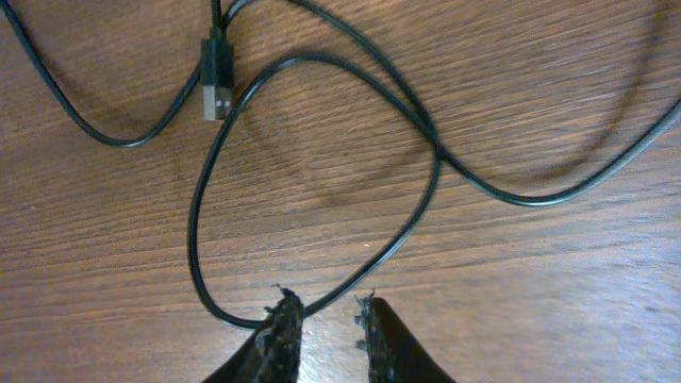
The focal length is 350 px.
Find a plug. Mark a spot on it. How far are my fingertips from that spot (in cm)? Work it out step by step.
Where the fingertips would meet: pixel (338, 314), depth ≈ 9.5 cm
Plug: pixel (216, 48), depth ≈ 13.1 cm
Forward = object depth - fingertip depth = 13.1 - 9.5 = 3.6 cm
Right of the fingertips ≈ -4.7 cm
Down from the fingertips ≈ -8.9 cm
Straight-line distance = sqrt(forward^2 + right^2 + down^2) = sqrt(3.6^2 + (-4.7)^2 + (-8.9)^2) = 10.7 cm
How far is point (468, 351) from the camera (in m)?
0.147
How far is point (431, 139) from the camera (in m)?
0.130
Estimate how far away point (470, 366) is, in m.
0.149
